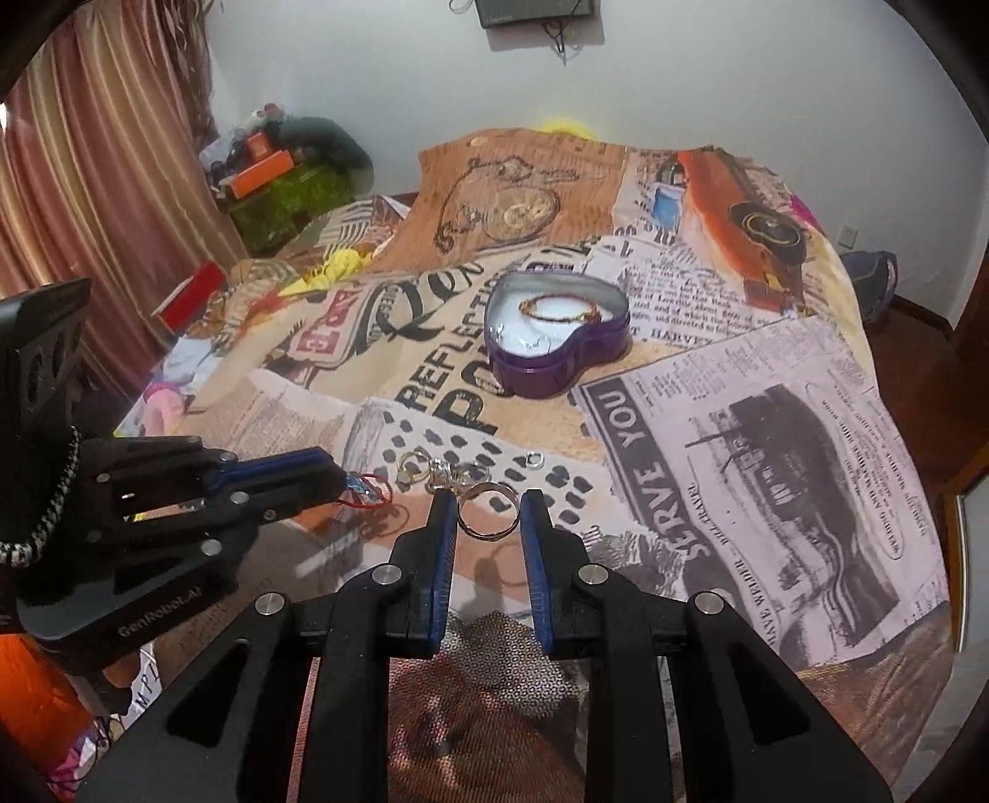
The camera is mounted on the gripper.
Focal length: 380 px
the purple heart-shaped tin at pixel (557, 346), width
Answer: ~10 cm
